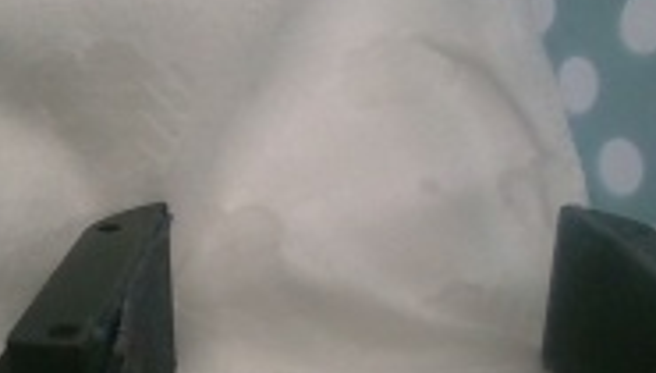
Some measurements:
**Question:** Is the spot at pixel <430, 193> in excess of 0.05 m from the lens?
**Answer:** Yep.

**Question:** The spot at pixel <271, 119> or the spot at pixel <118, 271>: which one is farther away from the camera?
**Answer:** The spot at pixel <271, 119>.

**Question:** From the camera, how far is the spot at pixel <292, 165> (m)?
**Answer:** 0.102 m.

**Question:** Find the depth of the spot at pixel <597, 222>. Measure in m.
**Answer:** 0.090 m.

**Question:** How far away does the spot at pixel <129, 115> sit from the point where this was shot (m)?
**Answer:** 0.094 m.

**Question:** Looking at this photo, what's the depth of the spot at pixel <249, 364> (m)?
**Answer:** 0.093 m.

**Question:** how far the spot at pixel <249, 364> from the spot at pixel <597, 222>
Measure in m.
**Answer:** 0.044 m.

